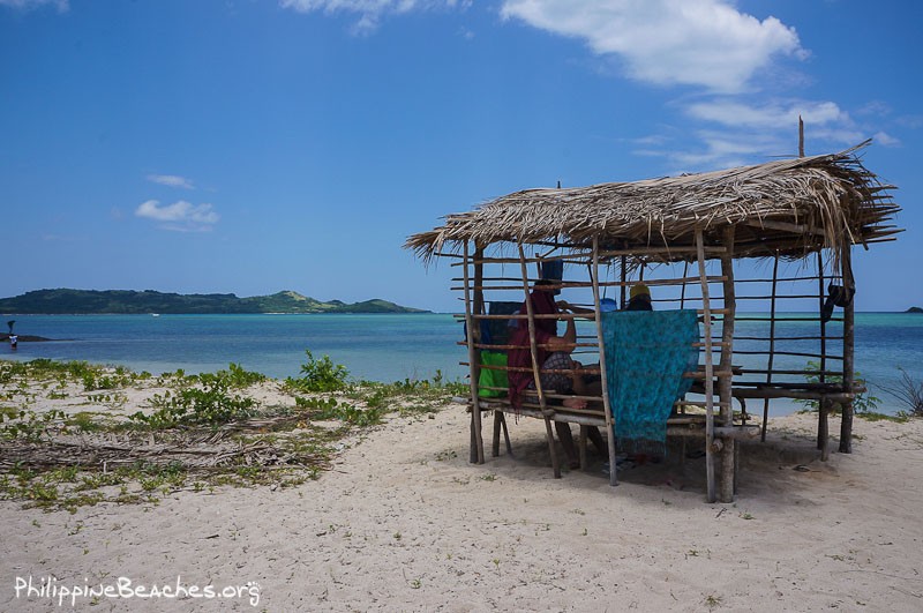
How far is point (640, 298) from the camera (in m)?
6.270
